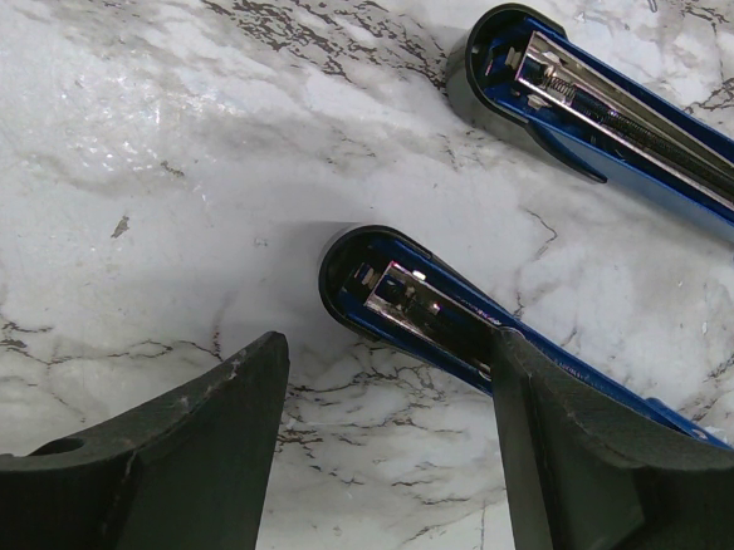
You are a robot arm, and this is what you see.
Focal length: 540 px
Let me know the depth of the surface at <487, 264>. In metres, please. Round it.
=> Approximately 0.17 m.
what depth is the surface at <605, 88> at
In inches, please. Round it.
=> Approximately 6 in.
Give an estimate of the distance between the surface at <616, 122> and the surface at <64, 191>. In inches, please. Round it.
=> Approximately 6 in.
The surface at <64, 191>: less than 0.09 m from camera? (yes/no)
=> No.
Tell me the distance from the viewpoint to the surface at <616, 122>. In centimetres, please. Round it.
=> Approximately 14 cm.
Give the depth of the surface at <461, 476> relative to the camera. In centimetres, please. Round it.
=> Approximately 18 cm.
